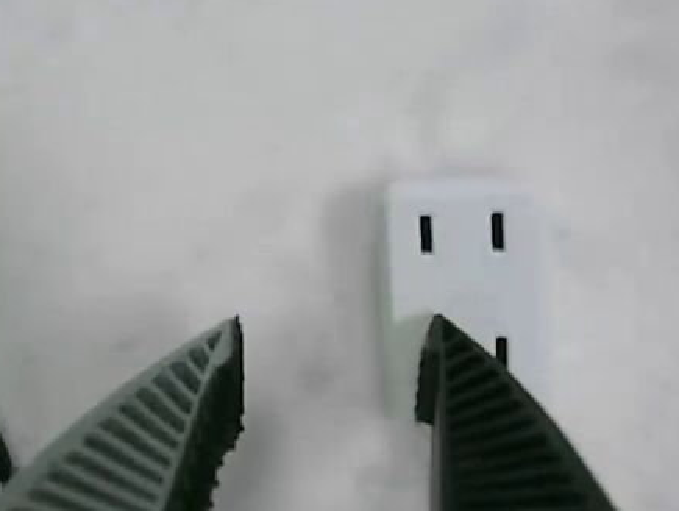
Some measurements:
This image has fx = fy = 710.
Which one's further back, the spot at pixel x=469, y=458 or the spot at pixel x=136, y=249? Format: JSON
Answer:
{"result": "spot at pixel x=136, y=249"}
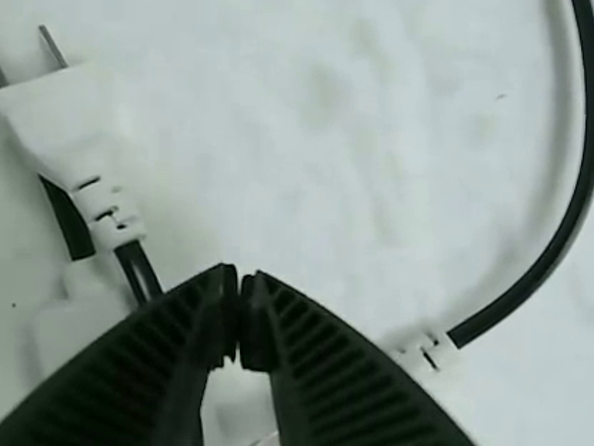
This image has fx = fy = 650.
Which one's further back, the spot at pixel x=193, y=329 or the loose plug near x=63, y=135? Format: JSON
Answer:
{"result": "loose plug near x=63, y=135"}
